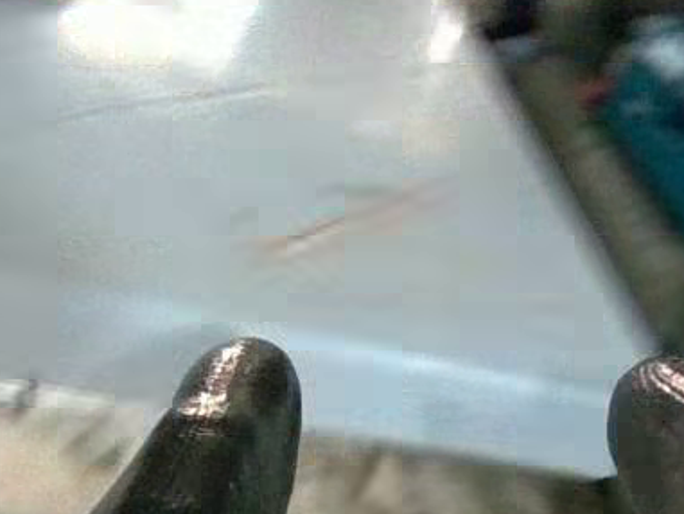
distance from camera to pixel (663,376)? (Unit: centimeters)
9.4
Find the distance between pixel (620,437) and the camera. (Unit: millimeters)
93
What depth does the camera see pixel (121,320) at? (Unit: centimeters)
24.1
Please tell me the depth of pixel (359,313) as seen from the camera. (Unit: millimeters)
268
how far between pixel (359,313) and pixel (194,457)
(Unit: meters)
0.199
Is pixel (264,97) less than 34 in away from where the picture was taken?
yes
